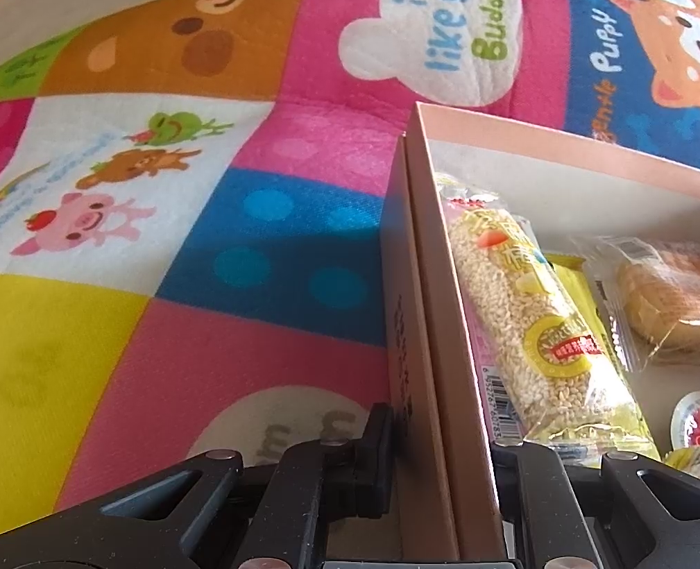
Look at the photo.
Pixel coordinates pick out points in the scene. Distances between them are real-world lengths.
Measured point to point, the point at (x=462, y=551) and the point at (x=164, y=230) are 191 mm apart.
From the camera's viewpoint, the closer of the point at (x=651, y=371) and the point at (x=493, y=484) is the point at (x=493, y=484).
The depth of the point at (x=164, y=230) is 226 mm.
The distance from the camera to the point at (x=243, y=256) is 219 mm.
Ranking the point at (x=462, y=551) and the point at (x=302, y=93) by depth, the farther comes out as the point at (x=302, y=93).
The camera depth at the point at (x=37, y=388) is 158 mm.
